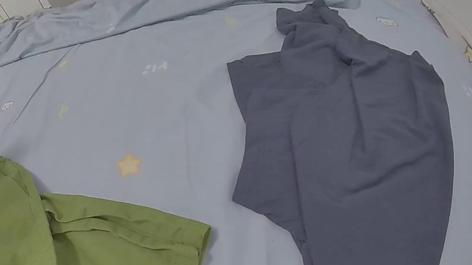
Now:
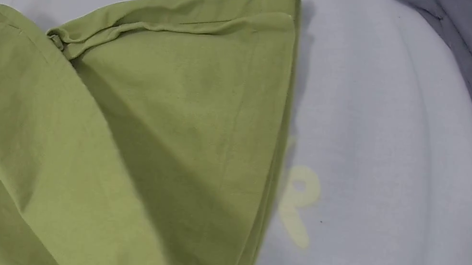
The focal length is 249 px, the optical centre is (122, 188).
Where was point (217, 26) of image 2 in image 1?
[154, 244]
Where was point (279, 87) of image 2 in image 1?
out of view
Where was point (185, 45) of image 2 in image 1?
[133, 253]
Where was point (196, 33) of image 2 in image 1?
[141, 245]
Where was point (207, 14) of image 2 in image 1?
[150, 232]
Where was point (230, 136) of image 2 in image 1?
out of view
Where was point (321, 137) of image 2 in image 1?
out of view
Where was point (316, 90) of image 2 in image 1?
out of view
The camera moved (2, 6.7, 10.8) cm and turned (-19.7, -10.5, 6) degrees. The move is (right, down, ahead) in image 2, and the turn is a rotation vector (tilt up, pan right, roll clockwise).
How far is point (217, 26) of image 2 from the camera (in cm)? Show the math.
Match in image 1: (154, 244)
Lens distortion: too large to triangulate
Estimated depth ≈ 13.3 cm
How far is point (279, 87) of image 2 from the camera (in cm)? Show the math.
Match in image 1: out of view, so can't triangulate
Estimated depth ≈ 10.7 cm
